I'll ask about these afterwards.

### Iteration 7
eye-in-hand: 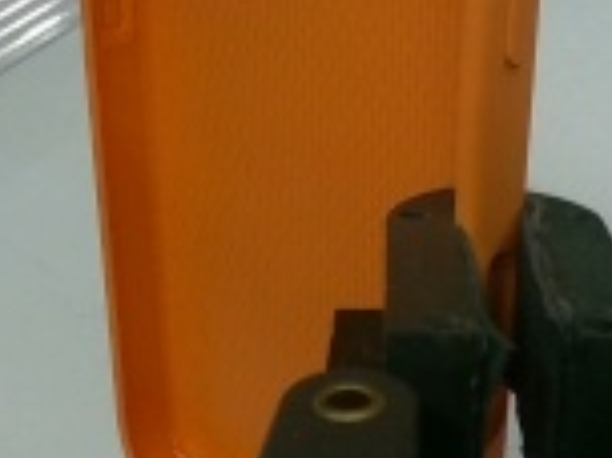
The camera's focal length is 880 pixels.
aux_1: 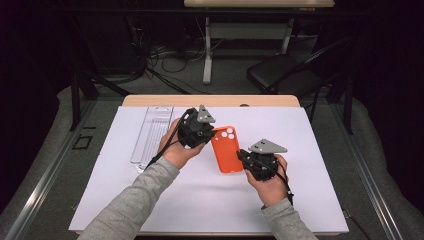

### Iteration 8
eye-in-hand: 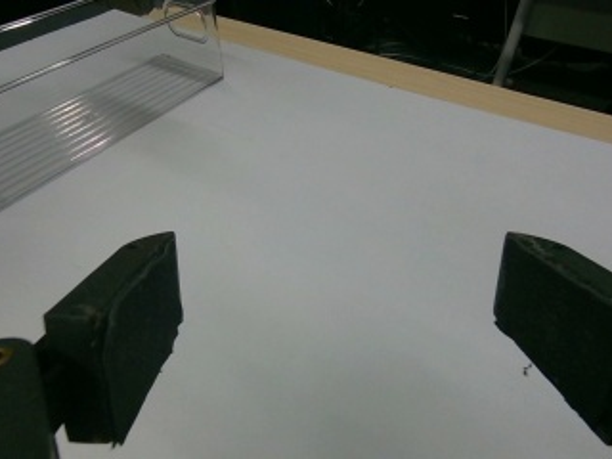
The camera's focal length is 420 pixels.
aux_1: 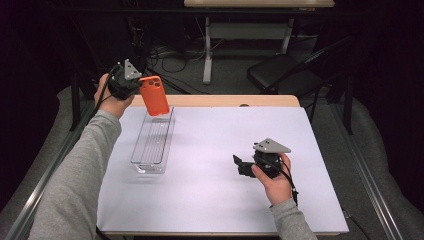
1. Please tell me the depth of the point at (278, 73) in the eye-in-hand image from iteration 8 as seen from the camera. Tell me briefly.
41.1 cm or so.
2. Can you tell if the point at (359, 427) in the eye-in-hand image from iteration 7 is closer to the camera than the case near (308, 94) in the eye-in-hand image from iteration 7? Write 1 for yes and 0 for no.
1
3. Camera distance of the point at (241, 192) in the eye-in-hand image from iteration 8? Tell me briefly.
Around 29.0 cm.
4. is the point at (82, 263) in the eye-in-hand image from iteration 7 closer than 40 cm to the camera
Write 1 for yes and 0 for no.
1
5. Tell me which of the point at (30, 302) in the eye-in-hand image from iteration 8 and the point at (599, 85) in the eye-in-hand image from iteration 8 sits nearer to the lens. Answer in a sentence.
The point at (30, 302) in the eye-in-hand image from iteration 8 is closest.
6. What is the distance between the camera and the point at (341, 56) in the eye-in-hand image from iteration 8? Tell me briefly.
Close to 48.1 cm.
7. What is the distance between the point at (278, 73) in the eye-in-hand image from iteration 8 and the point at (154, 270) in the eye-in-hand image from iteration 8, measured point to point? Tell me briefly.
36.7 cm
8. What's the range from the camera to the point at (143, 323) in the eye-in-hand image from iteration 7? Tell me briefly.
Roughly 16.2 cm from the viewpoint.
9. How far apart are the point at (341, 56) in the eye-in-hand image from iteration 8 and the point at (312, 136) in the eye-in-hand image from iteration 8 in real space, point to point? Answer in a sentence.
They're about 19.5 cm apart.
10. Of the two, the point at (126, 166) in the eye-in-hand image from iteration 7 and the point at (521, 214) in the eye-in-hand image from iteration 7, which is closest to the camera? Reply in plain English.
Looks like the point at (521, 214) in the eye-in-hand image from iteration 7.
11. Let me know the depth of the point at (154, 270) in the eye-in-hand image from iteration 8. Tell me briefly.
Roughly 8.2 cm from the viewpoint.
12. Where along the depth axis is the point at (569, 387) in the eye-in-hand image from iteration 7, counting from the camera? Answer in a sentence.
I'd say 7.3 cm.
